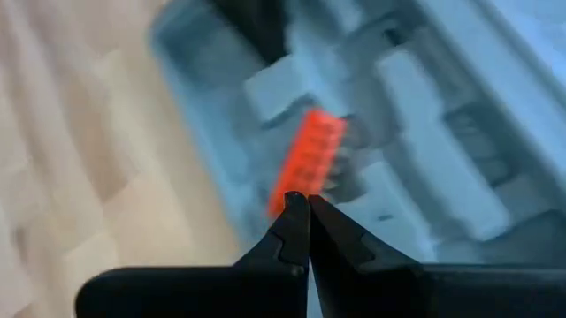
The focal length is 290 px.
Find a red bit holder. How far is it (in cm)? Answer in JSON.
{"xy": [306, 163], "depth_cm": 13.3}
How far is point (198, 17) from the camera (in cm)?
17.6
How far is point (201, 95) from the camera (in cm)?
17.3
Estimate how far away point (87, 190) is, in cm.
19.5
